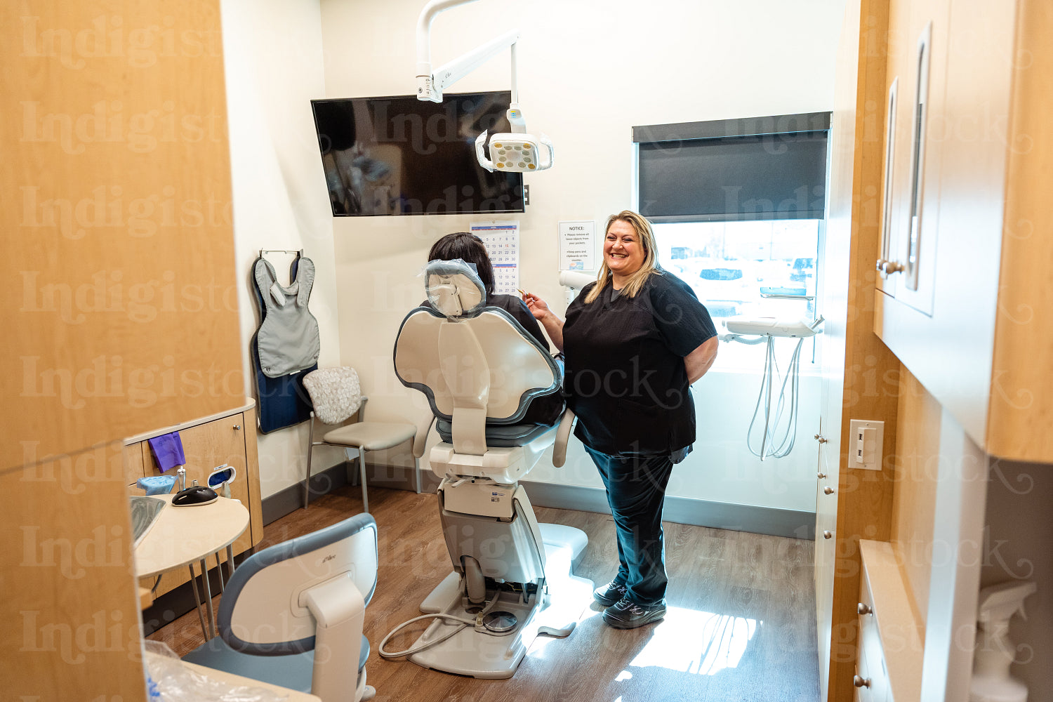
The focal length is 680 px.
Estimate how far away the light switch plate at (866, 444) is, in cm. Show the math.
Edges: (866, 420), (866, 469)
Actual size ≈ 11.4 cm
Size in the image = 469 − 420 = 49 px
Distance = focal length × actual size / size in the image = 680 × 11.4 / 49 = 158.2 cm
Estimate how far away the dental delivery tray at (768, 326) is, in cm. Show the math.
Edges: (726, 327), (822, 328)
Actual size ≈ 42.4 cm
Size in the image = √((822 − 726)² + (328 − 327)²) = 96 px
Distance = focal length × actual size / size in the image = 680 × 42.4 / 96 = 300.3 cm
